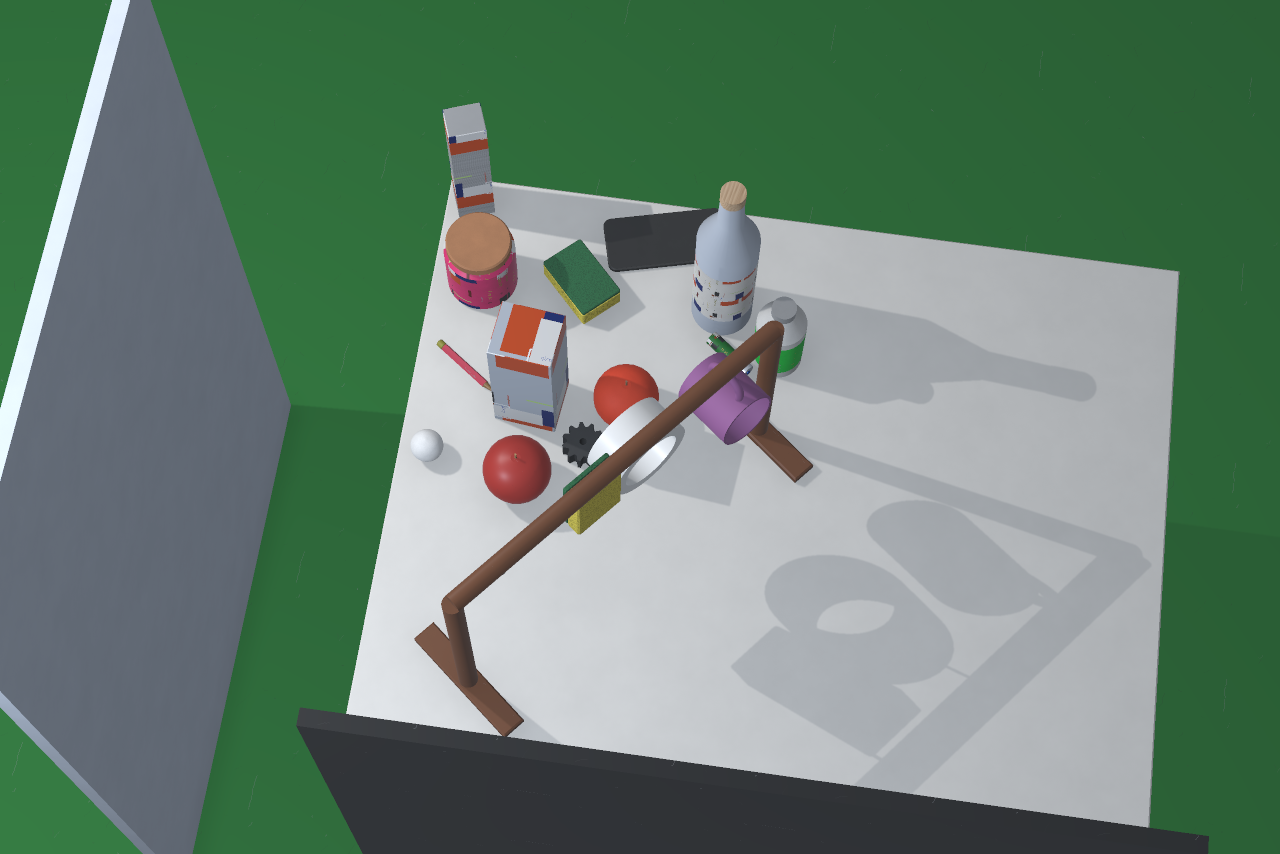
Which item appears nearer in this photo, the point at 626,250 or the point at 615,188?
the point at 626,250

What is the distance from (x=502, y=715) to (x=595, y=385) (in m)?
0.417

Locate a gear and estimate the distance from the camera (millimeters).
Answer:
(579, 443), 2671 millimeters

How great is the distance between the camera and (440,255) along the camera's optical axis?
279.1cm

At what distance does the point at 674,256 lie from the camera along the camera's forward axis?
2.785 m

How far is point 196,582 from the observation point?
318.0cm

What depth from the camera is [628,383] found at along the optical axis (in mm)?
2647

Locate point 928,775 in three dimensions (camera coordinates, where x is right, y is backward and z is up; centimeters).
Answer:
(33.2, -254.3, -40.1)

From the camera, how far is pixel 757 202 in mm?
3834

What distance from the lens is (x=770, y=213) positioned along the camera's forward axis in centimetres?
382.6

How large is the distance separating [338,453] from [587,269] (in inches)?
40.37

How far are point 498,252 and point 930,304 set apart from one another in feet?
1.798

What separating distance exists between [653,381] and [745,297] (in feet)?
0.495

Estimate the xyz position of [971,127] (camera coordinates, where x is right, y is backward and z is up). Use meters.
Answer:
(0.585, -3.896, 0.528)

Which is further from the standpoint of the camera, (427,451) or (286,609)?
(286,609)

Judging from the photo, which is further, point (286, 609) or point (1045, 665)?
point (286, 609)

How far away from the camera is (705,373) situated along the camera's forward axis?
2466mm

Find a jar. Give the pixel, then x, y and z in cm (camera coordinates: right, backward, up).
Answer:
[480,260], at (-19.3, -267.0, 20.1)

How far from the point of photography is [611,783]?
2.350m
